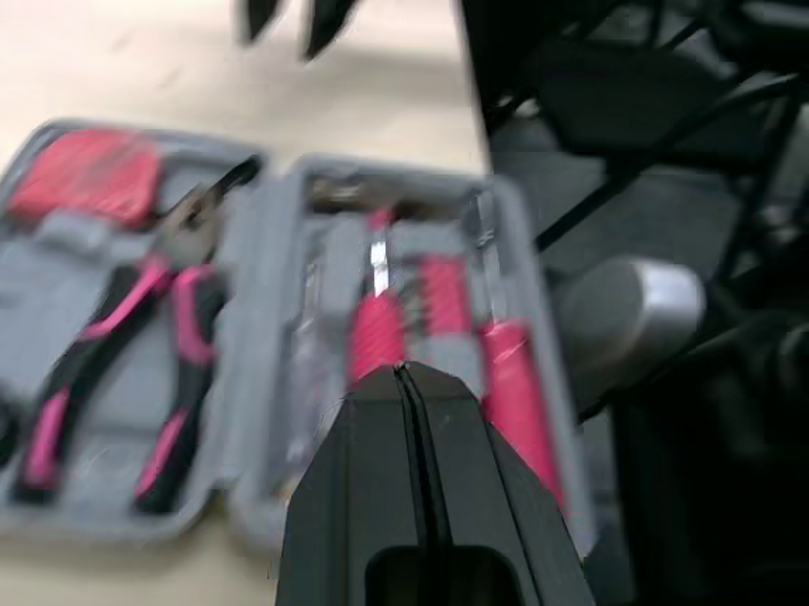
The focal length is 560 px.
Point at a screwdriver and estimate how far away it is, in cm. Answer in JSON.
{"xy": [514, 402], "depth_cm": 19.3}
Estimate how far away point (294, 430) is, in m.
0.176
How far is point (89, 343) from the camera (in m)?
0.187
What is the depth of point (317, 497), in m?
0.066
